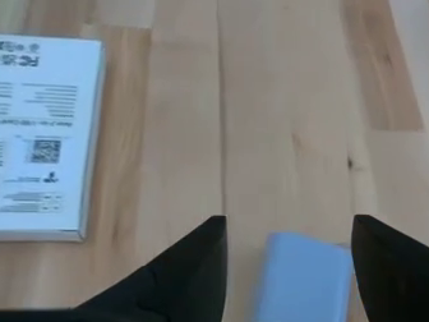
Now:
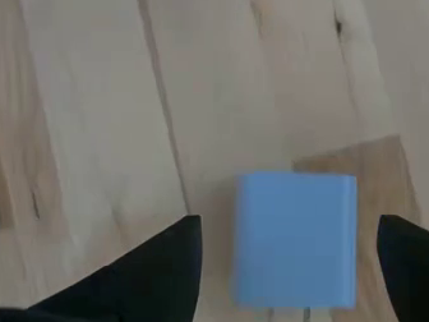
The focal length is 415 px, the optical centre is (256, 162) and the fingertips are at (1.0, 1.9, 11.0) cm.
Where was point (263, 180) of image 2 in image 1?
[289, 238]
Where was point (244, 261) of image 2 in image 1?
[268, 290]
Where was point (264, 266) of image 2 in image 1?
[281, 296]
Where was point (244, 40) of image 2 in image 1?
[285, 157]
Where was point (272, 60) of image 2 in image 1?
[302, 174]
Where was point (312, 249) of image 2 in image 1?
[315, 292]
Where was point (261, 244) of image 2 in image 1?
[281, 281]
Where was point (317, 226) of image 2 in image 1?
[321, 277]
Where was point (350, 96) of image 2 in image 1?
[353, 209]
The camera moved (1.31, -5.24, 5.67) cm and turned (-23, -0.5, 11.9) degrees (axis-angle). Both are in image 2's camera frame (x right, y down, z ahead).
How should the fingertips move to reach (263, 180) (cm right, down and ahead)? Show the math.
In image 1: (289, 238)
Lens distortion: small
Corrected for the turn = (289, 238) rotated by (23, 0.5, -11.9) degrees = (291, 61)
Parallax in y = 61 - 180 = -119 px
Pixels from centre = 61 - 162 = -101 px
Depth = (focal length * move down - pixels from centre * move ahead) / parallax = (415 * (-5.24) - (-101) * 5.67) / (-119) = (-2174.6 - (-572.67)) / (-119) = -1601.93 / (-119) = 13.5 cm
Right of the camera = (x - centre x) * depth / focal length = (263 - 256) * 13.5 / 415 = 0.2 cm
Down from the camera = (y - centre y) * depth / focal length = (180 - 162) * 13.5 / 415 = 0.6 cm
From the fingertips = (right, down, depth) - fingertips = (0.2, 0.6, 13.5) - (1.0, 1.9, 11.0) = (-0.8, -1.3, 2.5) cm
Between the fingers? no
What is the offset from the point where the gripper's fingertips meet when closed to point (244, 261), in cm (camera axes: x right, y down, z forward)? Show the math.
In image 1: (268, 290)
Lens distortion: small
Corrected for the turn = (268, 290) rotated by (23, 0.5, -11.9) degrees = (279, 115)
Parallax in y = 115 - 261 = -146 px
Pixels from centre = 115 - 162 = -47 px
Depth = (focal length * move down - pixels from centre * move ahead) / parallax = (415 * (-5.24) - (-47) * 5.67) / (-146) = (-2174.6 - (-266.49)) / (-146) = -1908.11 / (-146) = 13.1 cm
Right of the camera = (x - centre x) * depth / focal length = (244 - 256) * 13.1 / 415 = -0.4 cm
Down from the camera = (y - centre y) * depth / focal length = (261 - 162) * 13.1 / 415 = 3.1 cm
From the fingertips = (right, down, depth) - fingertips = (-0.4, 3.1, 13.1) - (1.0, 1.9, 11.0) = (-1.4, 1.2, 2.1) cm
Between the fingers? no
